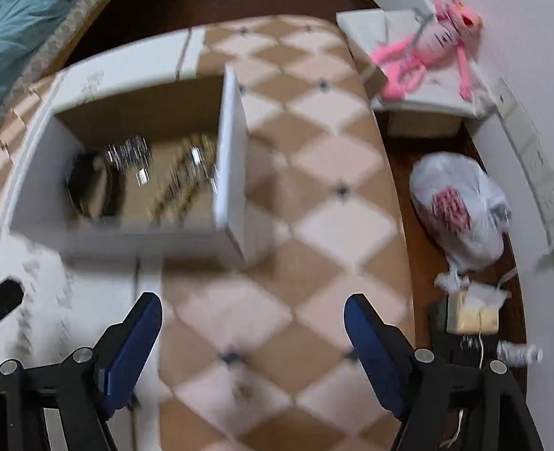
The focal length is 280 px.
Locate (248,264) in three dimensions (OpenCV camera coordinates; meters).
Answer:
(-0.020, 0.028, 0.200)

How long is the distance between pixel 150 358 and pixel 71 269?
11.2cm

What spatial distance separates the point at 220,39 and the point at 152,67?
93 mm

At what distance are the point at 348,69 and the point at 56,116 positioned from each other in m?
0.30

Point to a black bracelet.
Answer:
(89,189)

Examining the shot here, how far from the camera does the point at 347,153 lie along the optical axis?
0.750ft

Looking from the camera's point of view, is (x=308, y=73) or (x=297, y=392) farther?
(x=308, y=73)

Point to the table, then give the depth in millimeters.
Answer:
[301,231], 207 millimeters

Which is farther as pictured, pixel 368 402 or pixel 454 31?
pixel 454 31

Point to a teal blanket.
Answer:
[1,28]

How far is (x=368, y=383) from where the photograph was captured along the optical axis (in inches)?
6.52

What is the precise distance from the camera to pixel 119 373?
6.3cm

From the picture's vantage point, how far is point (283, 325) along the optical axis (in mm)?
184

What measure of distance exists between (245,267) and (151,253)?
0.07m

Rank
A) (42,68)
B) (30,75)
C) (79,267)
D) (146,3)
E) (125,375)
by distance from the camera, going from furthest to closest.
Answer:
(146,3), (42,68), (30,75), (79,267), (125,375)

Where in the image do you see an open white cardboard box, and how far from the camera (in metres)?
(232, 166), 0.161 metres

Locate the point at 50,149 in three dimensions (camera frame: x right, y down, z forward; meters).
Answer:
(-0.201, -0.068, 0.188)

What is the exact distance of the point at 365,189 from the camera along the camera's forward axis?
21.6 centimetres

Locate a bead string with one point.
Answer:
(185, 176)

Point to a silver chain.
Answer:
(130, 155)

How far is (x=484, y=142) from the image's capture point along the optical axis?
23.67 inches

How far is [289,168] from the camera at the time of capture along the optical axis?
0.23 metres

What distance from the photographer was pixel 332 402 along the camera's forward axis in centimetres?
16.2
